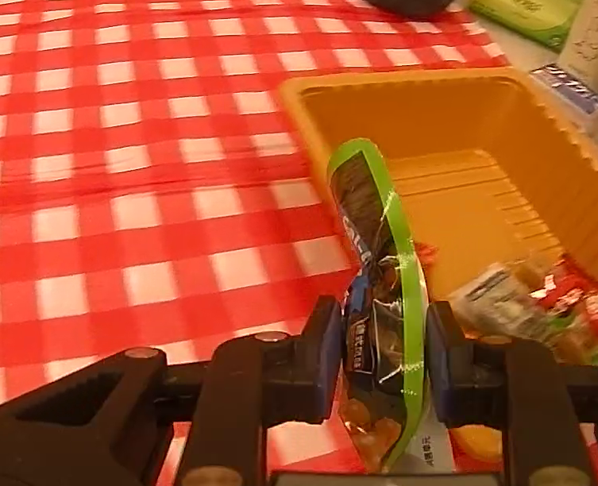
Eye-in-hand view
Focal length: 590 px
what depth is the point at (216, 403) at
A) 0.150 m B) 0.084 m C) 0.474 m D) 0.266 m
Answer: B
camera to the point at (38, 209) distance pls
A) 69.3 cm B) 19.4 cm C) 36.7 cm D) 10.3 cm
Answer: C
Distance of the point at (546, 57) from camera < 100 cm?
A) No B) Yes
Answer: B
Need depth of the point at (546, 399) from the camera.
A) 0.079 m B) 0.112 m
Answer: A
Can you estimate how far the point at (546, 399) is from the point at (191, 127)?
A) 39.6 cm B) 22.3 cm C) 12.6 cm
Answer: A
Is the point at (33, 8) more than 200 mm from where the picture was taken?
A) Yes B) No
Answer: A
